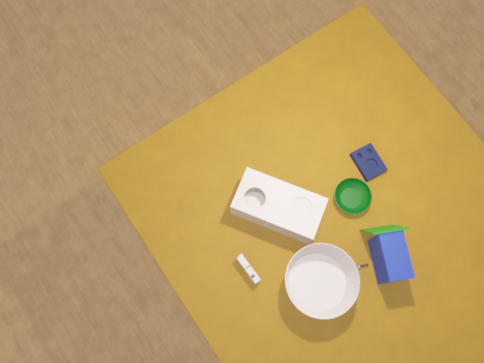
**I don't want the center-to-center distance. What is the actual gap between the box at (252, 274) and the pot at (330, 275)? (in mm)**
About 54 millimetres

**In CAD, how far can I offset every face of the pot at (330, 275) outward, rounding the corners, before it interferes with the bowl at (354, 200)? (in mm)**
About 96 millimetres

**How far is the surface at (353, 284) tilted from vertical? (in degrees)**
About 10 deg

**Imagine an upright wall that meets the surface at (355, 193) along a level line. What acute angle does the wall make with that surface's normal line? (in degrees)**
About 1 deg

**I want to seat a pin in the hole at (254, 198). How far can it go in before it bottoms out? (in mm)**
About 42 millimetres

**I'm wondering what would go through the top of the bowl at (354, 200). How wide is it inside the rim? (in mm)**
About 83 millimetres

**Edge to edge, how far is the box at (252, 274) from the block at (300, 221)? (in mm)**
About 79 millimetres

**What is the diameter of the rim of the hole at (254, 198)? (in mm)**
About 49 millimetres

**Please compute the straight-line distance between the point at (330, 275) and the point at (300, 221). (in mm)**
About 149 millimetres

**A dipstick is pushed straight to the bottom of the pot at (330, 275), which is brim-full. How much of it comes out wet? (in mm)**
About 70 millimetres

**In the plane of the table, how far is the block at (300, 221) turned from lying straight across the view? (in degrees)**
About 22 deg

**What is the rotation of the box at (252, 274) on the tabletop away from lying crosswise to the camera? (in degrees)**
About 53 deg

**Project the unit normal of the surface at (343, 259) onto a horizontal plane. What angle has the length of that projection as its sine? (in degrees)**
About 79 deg

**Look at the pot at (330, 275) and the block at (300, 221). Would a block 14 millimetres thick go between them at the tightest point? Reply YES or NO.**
NO

